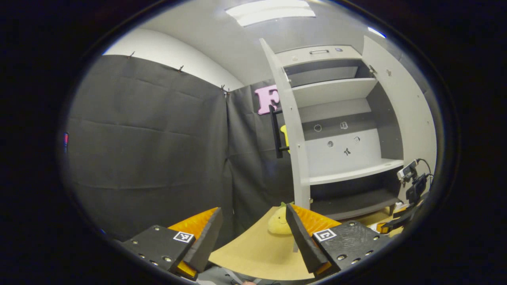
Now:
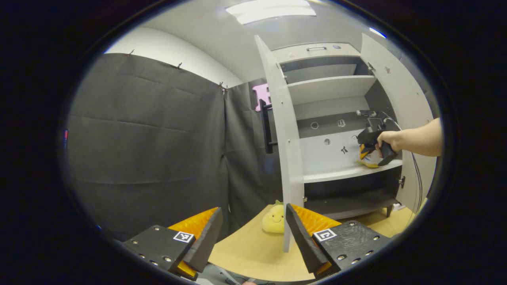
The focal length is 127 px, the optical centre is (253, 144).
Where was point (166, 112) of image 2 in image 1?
[170, 115]
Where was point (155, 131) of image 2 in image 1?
[158, 135]
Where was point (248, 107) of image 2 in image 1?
[251, 111]
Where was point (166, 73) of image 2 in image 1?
[168, 76]
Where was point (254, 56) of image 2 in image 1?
[254, 59]
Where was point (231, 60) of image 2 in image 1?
[232, 63]
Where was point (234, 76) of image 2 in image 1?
[235, 79]
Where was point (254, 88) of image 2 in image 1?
[256, 91]
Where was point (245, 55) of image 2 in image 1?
[246, 57]
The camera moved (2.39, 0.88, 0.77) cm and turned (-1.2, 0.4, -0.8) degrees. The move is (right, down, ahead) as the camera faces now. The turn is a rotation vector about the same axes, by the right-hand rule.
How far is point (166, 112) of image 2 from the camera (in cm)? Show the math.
Match in image 1: (170, 115)
Lens distortion: too large to triangulate
Depth by eye ≈ 80.9 cm
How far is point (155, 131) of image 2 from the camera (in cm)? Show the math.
Match in image 1: (158, 135)
Lens distortion: too large to triangulate
Depth by eye ≈ 70.7 cm
